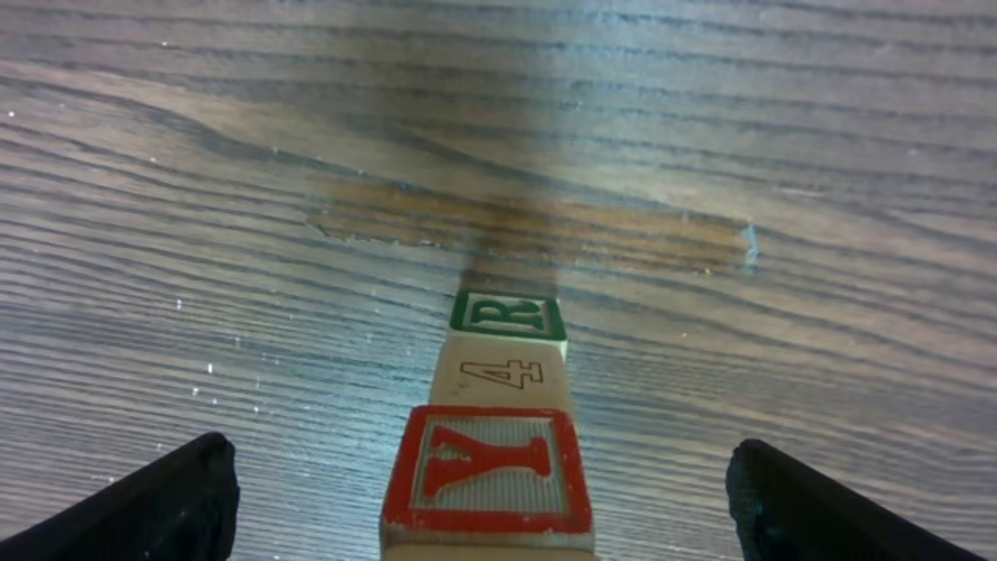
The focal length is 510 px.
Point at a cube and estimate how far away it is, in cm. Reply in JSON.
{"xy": [486, 488], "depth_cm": 7.5}
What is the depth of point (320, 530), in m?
0.184
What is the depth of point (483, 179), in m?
0.142
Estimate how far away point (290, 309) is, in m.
0.155
